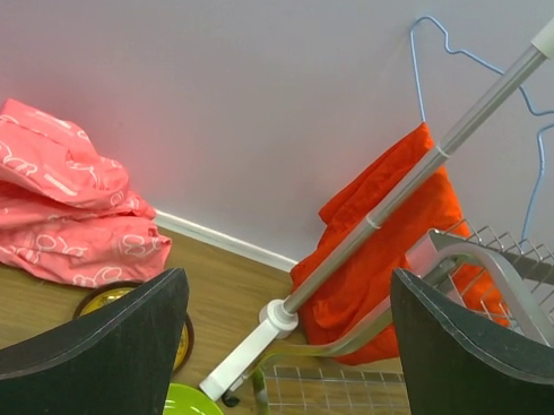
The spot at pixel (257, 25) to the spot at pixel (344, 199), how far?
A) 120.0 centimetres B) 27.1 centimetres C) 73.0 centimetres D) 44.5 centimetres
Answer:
B)
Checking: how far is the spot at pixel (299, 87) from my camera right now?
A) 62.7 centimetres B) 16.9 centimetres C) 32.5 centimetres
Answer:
A)
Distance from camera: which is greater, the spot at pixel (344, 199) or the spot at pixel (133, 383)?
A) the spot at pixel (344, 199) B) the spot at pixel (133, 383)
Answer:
A)
